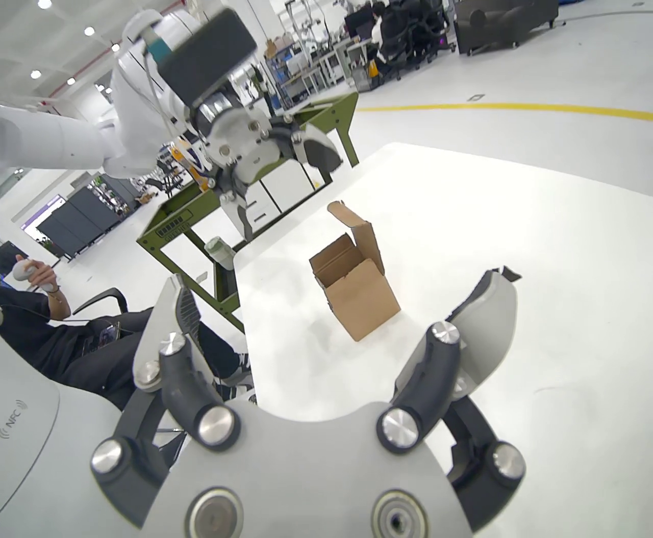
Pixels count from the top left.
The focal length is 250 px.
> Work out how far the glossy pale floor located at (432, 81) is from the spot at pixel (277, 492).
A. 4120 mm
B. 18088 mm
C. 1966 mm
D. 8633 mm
A
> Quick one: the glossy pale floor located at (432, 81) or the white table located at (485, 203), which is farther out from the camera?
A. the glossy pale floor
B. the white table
A
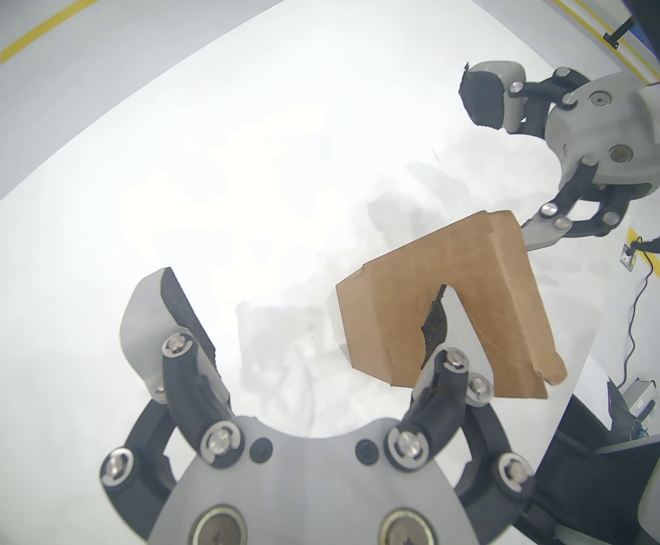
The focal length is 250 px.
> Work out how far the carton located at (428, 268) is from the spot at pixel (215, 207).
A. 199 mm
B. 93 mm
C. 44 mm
A
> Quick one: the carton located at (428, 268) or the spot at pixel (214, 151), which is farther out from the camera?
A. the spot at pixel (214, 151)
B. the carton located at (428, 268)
A
